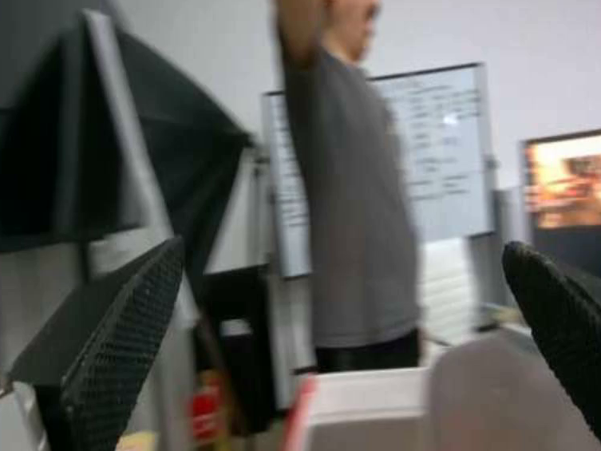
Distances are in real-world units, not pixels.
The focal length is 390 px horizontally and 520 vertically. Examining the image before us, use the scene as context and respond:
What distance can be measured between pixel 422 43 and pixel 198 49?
151.0 cm

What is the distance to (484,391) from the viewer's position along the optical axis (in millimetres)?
360

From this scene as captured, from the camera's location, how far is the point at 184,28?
256.7cm

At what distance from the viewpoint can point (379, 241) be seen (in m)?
0.92

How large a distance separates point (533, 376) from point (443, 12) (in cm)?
271.1

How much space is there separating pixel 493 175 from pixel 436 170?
0.40 metres

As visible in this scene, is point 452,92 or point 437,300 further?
point 452,92

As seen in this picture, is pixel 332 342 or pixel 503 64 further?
pixel 503 64

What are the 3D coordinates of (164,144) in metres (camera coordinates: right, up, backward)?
(-0.384, 0.171, -1.110)

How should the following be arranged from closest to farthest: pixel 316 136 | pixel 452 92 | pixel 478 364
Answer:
pixel 478 364 → pixel 316 136 → pixel 452 92

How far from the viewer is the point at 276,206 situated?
2.37 m

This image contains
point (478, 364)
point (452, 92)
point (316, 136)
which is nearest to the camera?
point (478, 364)

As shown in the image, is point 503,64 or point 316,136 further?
point 503,64

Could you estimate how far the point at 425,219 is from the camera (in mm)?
2536

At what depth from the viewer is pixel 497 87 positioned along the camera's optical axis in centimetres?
264.1

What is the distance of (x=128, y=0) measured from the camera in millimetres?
2564

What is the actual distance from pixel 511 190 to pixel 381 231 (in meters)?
2.06

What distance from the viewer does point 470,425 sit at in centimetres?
35.8

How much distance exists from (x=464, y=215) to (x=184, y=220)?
2.01m

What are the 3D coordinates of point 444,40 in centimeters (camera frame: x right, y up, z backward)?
(98.6, 95.3, -264.4)

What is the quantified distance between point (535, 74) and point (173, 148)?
2.58 m

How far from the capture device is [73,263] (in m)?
1.10

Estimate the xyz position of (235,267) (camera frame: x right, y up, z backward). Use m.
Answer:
(-0.425, -0.211, -2.566)
